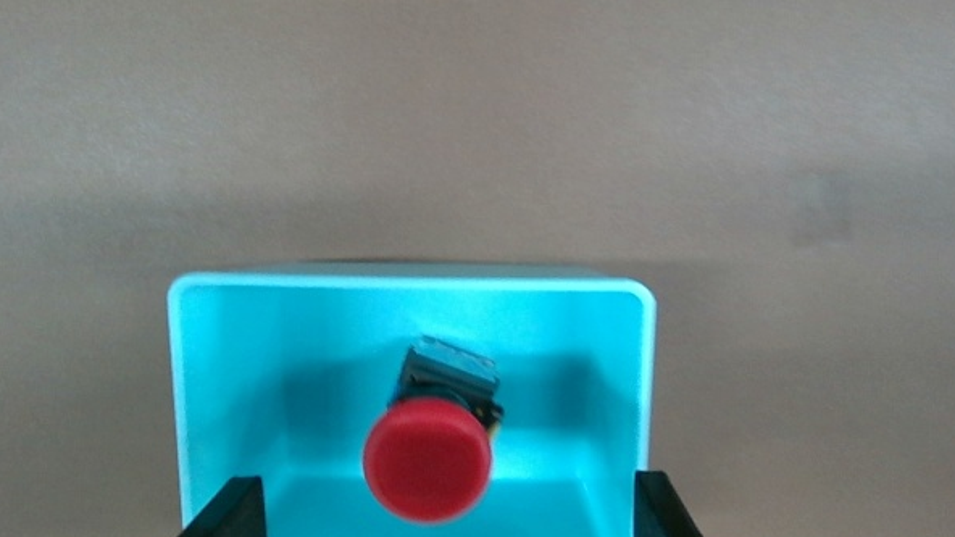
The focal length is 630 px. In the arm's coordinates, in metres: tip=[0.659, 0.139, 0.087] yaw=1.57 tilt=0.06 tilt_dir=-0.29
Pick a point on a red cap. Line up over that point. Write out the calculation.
Red cap: pixel (429, 458)
Going straight down, the gripper lands at: (457, 456)
Gap right in the image ~ -0.008 m
Gap up in the image ~ 0.000 m
Image right, in the arm's axes = (cos(yaw), sin(yaw)) = (cos(1.57), sin(1.57)) = (0.001, 1.000)
Image up, in the arm's axes = (-sin(yaw), cos(yaw)) = (-1.000, 0.001)
Move = gap right * image right + gap up * image up = -0.008 * (0.001, 1.000) + 0.000 * (-1.000, 0.001) = (0.000, -0.008) m
New position = tip + move = (0.659, 0.139) + (0.000, -0.008) = (0.659, 0.131) m
Length of the move = sqrt(0.000**2 + (-0.008)**2) = 0.008 m
Lined up to begin with (within 0.02 m)? 0.008 < 0.02, so yes
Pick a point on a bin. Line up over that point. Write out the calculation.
Bin: pixel (407, 284)
Going straight down, the gripper lands at: (457, 456)
Gap right in the image ~ -0.014 m
Gap up in the image ~ 0.049 m
Image right, in the arm's axes = (cos(yaw), sin(yaw)) = (cos(1.57), sin(1.57)) = (0.001, 1.000)
Image up, in the arm's axes = (-sin(yaw), cos(yaw)) = (-1.000, 0.001)
Move = gap right * image right + gap up * image up = -0.014 * (0.001, 1.000) + 0.049 * (-1.000, 0.001) = (-0.049, -0.014) m
New position = tip + move = (0.659, 0.139) + (-0.049, -0.014) = (0.610, 0.125) m
Length of the move = sqrt((-0.049)**2 + (-0.014)**2) = 0.051 m
Lined up to begin with (within 0.02 m)? 0.051 >= 0.02, so no
